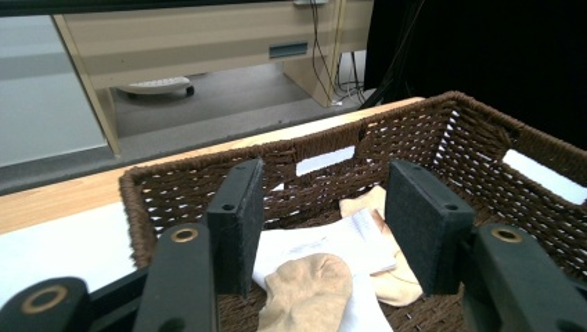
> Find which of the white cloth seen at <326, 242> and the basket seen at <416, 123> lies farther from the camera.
It's the basket.
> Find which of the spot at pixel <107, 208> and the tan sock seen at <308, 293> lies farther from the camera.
It's the spot at pixel <107, 208>.
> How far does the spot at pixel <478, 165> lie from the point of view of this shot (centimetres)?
Somewhere near 36.5 centimetres.
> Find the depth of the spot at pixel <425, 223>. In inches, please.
3.1 inches, roughly.
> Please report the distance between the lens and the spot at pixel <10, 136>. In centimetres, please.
About 116.4 centimetres.
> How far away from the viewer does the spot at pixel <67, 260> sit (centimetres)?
Around 30.4 centimetres.
